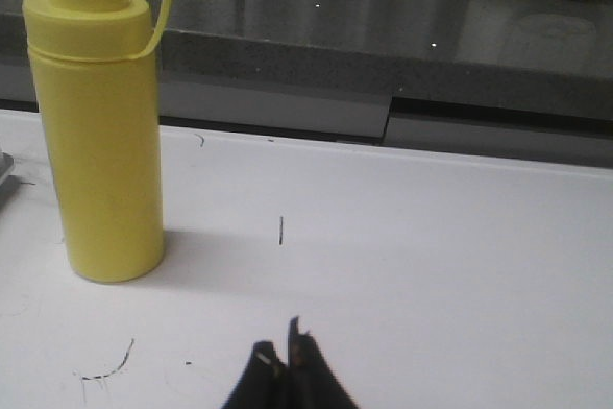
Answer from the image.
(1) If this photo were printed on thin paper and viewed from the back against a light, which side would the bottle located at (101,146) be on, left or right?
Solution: right
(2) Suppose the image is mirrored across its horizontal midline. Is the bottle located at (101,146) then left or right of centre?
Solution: left
